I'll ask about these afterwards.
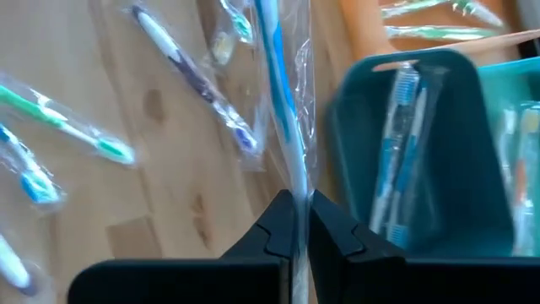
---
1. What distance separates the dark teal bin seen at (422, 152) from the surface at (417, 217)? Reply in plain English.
The distance is about 7.6 cm.
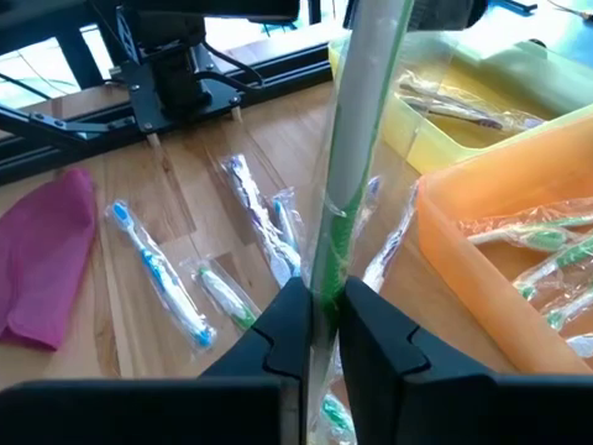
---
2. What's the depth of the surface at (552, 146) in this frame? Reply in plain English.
It's about 34.4 cm away.
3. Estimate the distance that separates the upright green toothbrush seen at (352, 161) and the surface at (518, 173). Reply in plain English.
roughly 32.6 cm
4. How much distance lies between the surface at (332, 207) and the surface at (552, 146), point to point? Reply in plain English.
Roughly 34.1 cm in a straight line.
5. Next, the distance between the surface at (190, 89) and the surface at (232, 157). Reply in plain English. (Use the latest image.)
Roughly 11.2 cm in a straight line.
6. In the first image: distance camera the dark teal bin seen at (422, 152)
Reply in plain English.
Around 27.9 cm.
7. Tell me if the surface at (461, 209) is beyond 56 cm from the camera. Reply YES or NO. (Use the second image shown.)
NO.
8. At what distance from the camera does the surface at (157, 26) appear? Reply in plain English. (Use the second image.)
It's 41.3 cm away.
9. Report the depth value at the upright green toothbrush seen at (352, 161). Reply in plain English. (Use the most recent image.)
About 7.9 cm.
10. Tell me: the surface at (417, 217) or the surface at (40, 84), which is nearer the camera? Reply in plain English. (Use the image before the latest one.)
The surface at (40, 84) is nearer.
